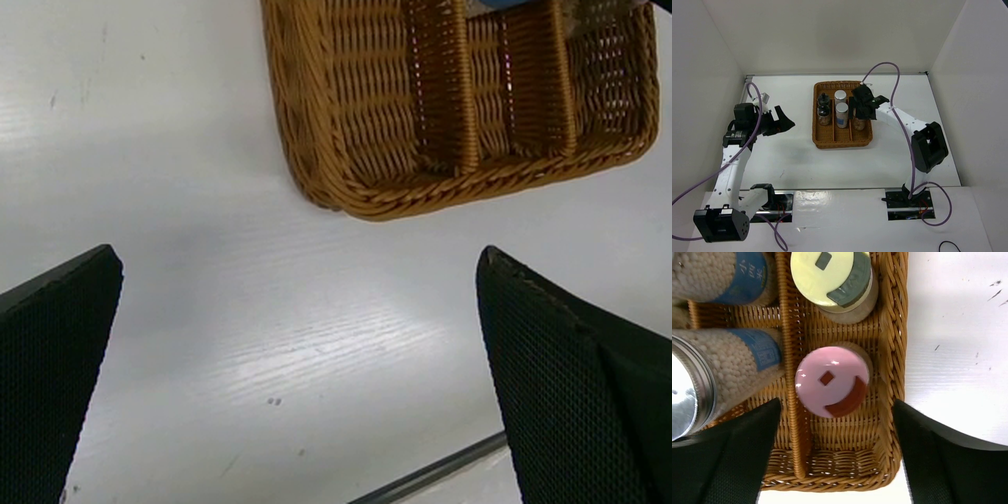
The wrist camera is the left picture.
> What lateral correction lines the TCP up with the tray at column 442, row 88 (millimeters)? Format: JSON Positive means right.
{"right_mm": 81}
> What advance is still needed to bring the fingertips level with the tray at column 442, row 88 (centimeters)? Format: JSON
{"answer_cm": 20.5}
